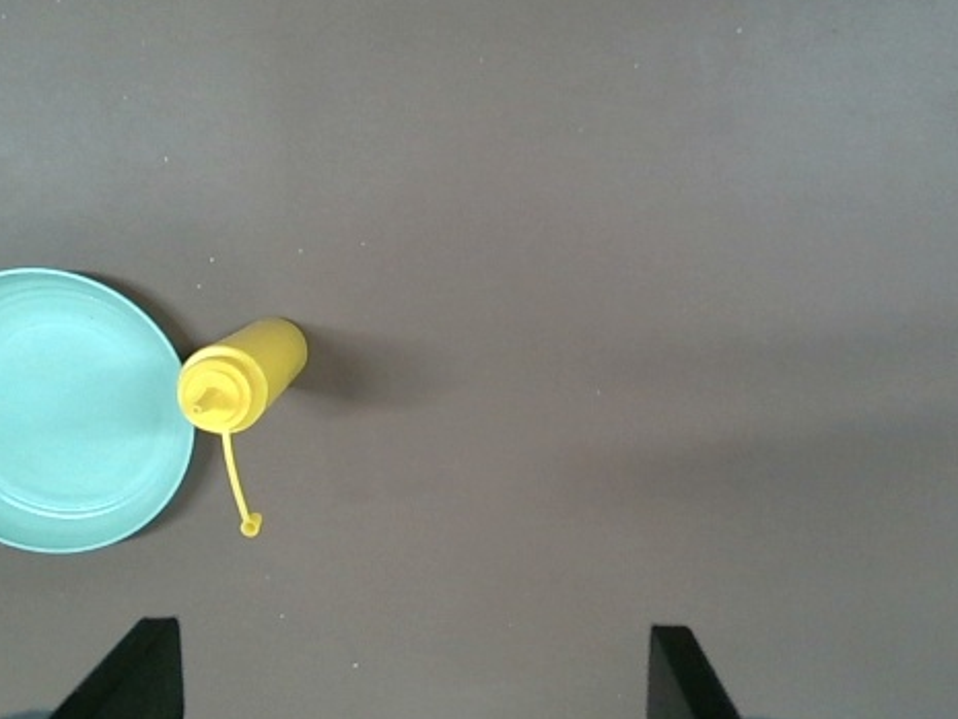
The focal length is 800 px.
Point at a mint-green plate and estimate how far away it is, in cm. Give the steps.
Position in the image: (42, 411)
Edge pixels: (13, 271), (71, 553)
Size in the image = √((71 - 13)² + (553 - 271)²) = 288 px
Actual size ≈ 19.8 cm
Distance = focal length × actual size / size in the image = 800 × 19.8 / 288 = 55.0 cm
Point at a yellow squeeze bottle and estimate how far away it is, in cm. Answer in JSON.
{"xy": [240, 378], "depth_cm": 41.2}
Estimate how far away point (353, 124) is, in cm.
53.0
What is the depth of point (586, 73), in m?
0.529
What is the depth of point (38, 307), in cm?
53.8
